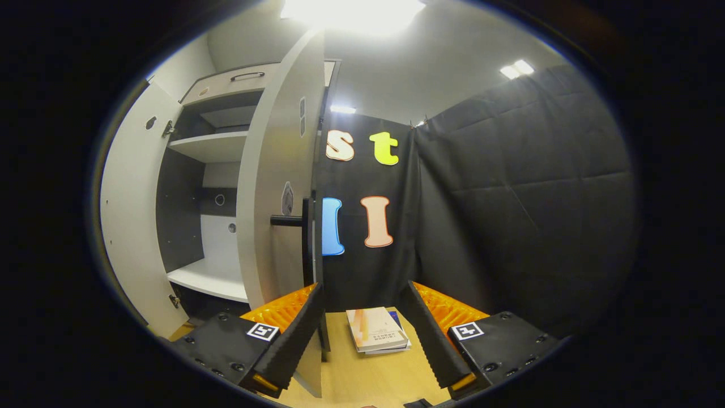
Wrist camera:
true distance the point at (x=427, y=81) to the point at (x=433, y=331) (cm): 231.4
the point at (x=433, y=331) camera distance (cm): 7.2
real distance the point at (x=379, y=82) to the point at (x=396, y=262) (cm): 185.1
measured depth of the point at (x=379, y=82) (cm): 140.9
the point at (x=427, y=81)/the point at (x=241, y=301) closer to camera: point at (x=241, y=301)
